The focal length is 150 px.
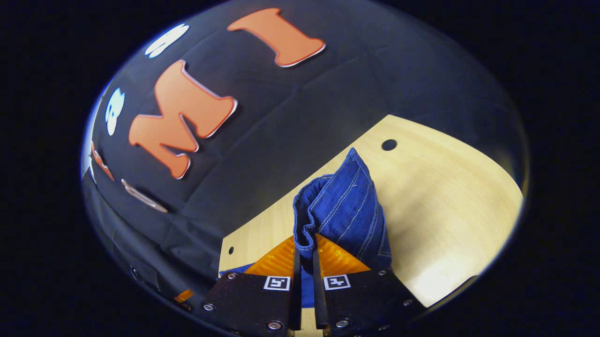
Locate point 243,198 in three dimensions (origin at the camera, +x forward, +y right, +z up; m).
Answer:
(0.550, -0.230, -0.117)

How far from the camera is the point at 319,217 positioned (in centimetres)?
14.6

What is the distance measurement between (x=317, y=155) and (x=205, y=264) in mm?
1037

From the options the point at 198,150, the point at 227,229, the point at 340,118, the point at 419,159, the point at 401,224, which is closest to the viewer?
the point at 401,224

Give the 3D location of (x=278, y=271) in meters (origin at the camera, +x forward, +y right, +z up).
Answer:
(0.075, -0.015, -0.072)

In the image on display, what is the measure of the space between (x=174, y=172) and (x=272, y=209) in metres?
0.423

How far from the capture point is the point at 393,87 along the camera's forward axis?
398 mm

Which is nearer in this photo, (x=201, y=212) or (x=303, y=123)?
(x=303, y=123)

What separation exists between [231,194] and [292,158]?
278 millimetres

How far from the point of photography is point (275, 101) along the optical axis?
0.353 meters

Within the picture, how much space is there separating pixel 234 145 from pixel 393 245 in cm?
48.4

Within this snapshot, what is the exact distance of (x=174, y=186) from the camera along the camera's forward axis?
40.1 cm

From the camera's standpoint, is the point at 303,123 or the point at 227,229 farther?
the point at 227,229

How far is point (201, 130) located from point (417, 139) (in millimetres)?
625

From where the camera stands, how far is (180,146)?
12.96 inches

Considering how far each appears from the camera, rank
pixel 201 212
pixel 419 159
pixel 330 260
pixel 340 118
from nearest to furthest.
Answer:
pixel 330 260 < pixel 419 159 < pixel 340 118 < pixel 201 212

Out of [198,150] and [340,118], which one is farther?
[340,118]

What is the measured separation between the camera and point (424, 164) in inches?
11.14

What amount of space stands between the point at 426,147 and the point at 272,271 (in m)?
0.459

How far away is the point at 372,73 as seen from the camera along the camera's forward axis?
35.6 cm

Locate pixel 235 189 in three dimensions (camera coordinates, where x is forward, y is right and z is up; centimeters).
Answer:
(50.7, -24.3, -7.0)

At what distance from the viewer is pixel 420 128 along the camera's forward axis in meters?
0.348

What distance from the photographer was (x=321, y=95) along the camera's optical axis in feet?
1.236
